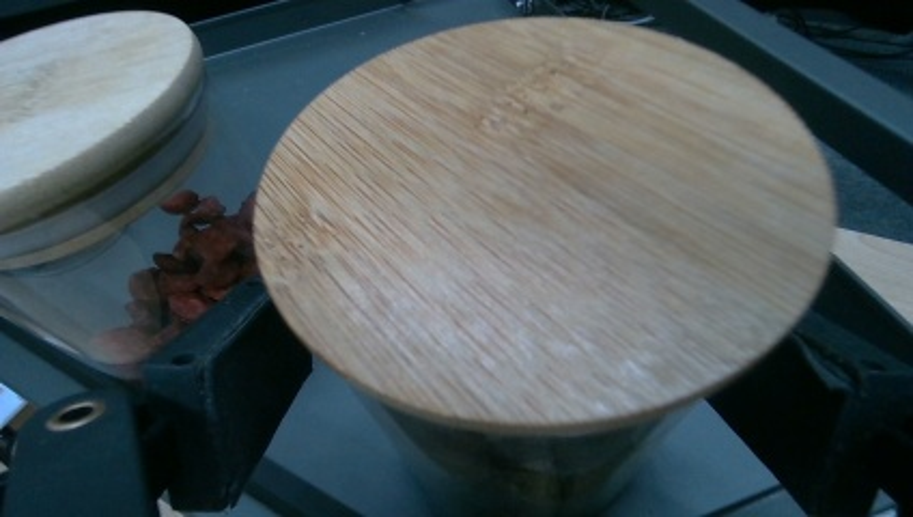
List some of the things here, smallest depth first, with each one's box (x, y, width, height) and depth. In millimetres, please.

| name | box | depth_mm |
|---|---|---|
| light wooden board | [254, 19, 581, 416] | 54 |
| light wooden board | [0, 11, 202, 224] | 82 |
| dried red berry | [159, 190, 41, 25] | 94 |
| dried red berry | [129, 269, 30, 33] | 99 |
| dried red berry | [153, 252, 45, 22] | 101 |
| dried red berry | [192, 196, 34, 24] | 102 |
| dried red berry | [157, 274, 43, 23] | 103 |
| dried red berry | [125, 299, 36, 35] | 105 |
| dried red berry | [93, 327, 62, 37] | 108 |
| dried red berry | [168, 293, 43, 30] | 111 |
| dried red berry | [196, 261, 45, 28] | 111 |
| dried red berry | [237, 194, 19, 39] | 112 |
| dried red berry | [200, 284, 35, 18] | 113 |
| light wooden board | [833, 228, 80, 95] | 278 |

